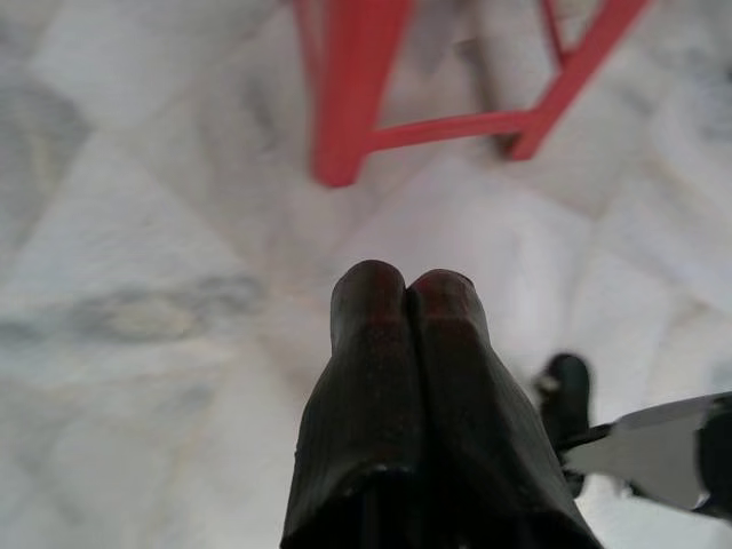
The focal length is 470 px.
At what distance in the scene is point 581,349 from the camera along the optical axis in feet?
2.170

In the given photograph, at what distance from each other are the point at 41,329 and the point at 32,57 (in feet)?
1.566

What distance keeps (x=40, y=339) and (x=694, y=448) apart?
0.741 m

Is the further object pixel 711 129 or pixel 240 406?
pixel 711 129

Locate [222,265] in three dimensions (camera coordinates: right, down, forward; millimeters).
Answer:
(-201, -9, 639)

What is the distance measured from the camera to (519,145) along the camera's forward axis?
638mm

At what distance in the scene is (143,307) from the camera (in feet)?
2.056

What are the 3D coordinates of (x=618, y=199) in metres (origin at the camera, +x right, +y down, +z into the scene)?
(0.378, -0.111, 0.704)

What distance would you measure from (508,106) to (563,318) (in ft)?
1.070

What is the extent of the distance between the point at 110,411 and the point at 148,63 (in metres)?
0.563

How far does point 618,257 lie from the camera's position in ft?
2.249

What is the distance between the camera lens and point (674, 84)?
2.558 ft

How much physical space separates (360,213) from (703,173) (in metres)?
0.563

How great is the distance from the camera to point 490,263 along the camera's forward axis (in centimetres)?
66.4

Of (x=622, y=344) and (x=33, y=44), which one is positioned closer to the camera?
(x=622, y=344)

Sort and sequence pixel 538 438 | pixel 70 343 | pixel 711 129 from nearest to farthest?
pixel 538 438 < pixel 70 343 < pixel 711 129

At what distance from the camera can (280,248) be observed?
645 mm

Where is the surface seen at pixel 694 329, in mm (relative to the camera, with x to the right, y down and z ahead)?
(479, 84, 681)

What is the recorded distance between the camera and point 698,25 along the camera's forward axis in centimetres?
80.1

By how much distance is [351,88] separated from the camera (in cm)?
42.6

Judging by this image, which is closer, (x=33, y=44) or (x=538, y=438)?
(x=538, y=438)

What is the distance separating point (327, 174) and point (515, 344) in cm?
35.1

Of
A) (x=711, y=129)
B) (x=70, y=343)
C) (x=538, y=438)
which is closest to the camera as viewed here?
(x=538, y=438)
